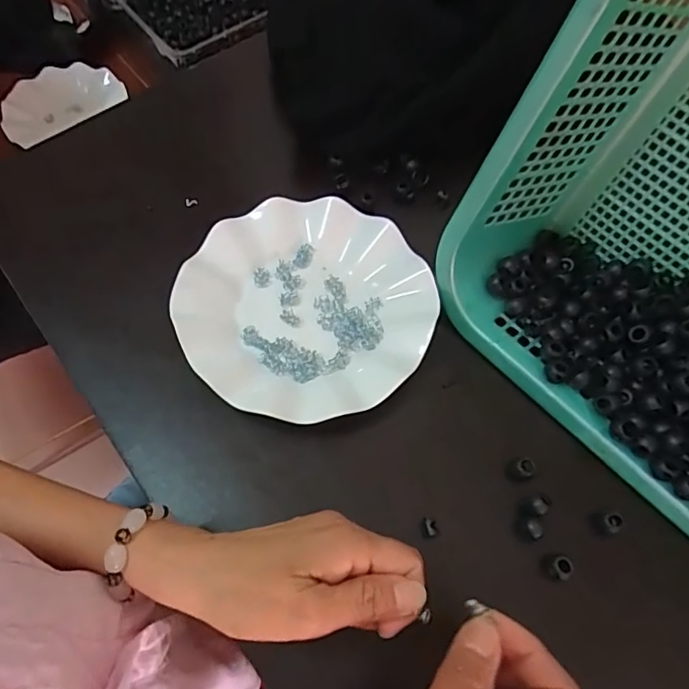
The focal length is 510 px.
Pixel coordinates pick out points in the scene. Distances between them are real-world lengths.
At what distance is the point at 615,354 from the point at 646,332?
0.022 metres

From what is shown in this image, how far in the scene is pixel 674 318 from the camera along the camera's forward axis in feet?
1.189

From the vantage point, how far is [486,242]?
40.2 centimetres

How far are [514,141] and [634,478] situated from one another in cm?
22.6

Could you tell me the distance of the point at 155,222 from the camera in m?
0.435

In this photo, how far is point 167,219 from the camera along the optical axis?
17.19 inches

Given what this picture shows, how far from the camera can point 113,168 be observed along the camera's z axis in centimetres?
44.4

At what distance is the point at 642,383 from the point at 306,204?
0.273 metres

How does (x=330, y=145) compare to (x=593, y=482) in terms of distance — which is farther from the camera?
(x=330, y=145)

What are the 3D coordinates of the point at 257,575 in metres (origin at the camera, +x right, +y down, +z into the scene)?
(-0.042, 0.110, 0.232)

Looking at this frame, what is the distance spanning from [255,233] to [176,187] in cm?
8.7

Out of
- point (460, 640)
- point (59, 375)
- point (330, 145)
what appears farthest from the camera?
point (59, 375)

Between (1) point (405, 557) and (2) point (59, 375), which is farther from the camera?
(2) point (59, 375)

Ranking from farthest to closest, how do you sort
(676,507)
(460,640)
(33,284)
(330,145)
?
(330,145)
(33,284)
(676,507)
(460,640)

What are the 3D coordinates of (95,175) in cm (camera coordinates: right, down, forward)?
(-21.9, -14.7, 44.1)

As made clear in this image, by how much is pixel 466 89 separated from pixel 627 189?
14.9cm

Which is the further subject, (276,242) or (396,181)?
(396,181)

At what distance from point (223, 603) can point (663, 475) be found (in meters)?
0.278

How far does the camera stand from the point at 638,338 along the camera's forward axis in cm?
36.5

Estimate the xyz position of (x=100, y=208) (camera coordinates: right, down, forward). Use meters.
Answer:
(-0.210, -0.116, 0.432)

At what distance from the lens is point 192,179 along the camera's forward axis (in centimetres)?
43.8

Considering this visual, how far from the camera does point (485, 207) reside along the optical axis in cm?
35.6

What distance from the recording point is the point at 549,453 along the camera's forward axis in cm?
36.5
